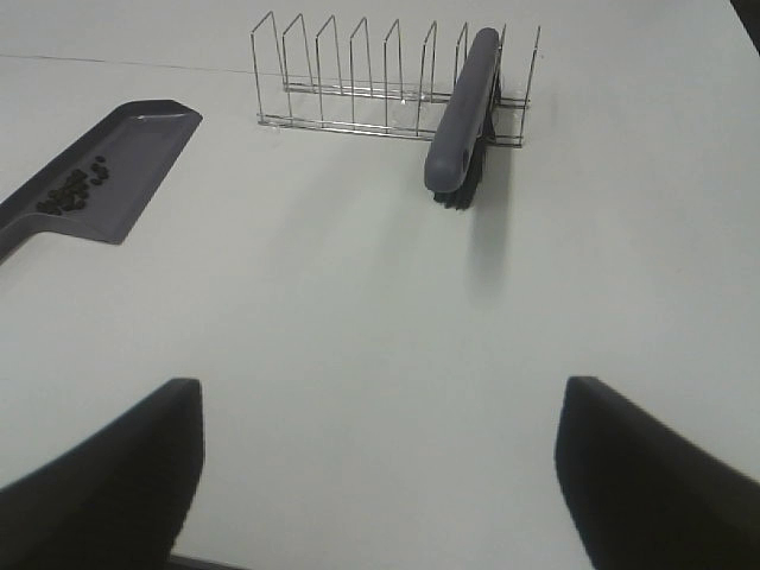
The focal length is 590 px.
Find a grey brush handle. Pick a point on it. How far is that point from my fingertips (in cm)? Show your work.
Where the fingertips would meet: at (381, 418), depth ≈ 12.0 cm
Grey brush handle: at (447, 163), depth ≈ 39.7 cm
Forward = object depth − fingertip depth = 39.7 − 12.0 = 27.7 cm
Right of the fingertips ≈ 4.4 cm
Down from the fingertips ≈ -9.9 cm
Straight-line distance = √(forward² + right² + down²) = √(27.7² + 4.4² + (-9.9)²) = 29.7 cm
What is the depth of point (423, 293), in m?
0.482
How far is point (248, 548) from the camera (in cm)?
34.7
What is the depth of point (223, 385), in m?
0.425
